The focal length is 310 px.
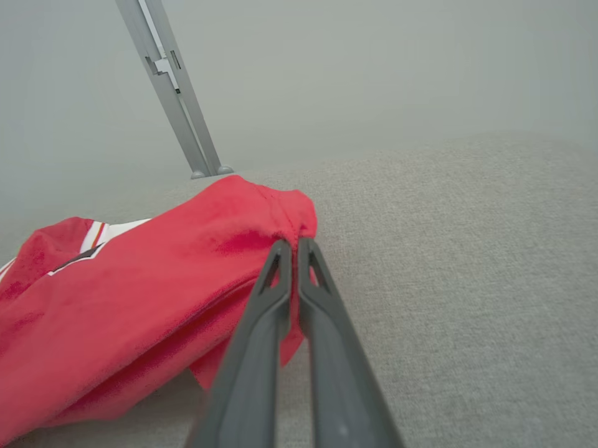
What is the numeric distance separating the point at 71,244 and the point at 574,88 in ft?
3.069

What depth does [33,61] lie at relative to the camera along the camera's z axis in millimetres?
593

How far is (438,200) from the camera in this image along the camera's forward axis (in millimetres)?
289

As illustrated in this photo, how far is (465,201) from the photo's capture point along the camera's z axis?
28.2 cm

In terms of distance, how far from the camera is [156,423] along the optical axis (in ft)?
0.568

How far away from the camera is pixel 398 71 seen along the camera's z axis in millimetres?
628

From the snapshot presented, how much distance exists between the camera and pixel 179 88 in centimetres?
64.0

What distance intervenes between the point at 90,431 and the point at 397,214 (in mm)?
275

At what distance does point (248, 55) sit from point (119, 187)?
47.3cm

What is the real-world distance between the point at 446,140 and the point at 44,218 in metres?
0.563

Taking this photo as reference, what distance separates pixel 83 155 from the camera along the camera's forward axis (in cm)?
72.4

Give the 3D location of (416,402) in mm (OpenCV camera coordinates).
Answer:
(62, 94, 163)

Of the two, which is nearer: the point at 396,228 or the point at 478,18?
the point at 396,228

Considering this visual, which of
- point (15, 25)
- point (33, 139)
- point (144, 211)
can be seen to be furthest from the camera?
point (33, 139)

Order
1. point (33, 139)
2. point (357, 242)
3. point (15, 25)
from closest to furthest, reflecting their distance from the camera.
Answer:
point (357, 242) → point (15, 25) → point (33, 139)

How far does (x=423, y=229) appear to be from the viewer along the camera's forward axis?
0.261 meters

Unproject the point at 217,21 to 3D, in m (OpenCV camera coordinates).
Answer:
(-0.154, -0.384, 0.567)

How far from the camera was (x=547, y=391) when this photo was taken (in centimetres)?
15.9

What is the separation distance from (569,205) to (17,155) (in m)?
1.054

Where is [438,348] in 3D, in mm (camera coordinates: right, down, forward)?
(82, 73, 183)

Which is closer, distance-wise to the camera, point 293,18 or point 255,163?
point 293,18

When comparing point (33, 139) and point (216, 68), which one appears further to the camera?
point (33, 139)

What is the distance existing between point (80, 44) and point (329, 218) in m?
0.654
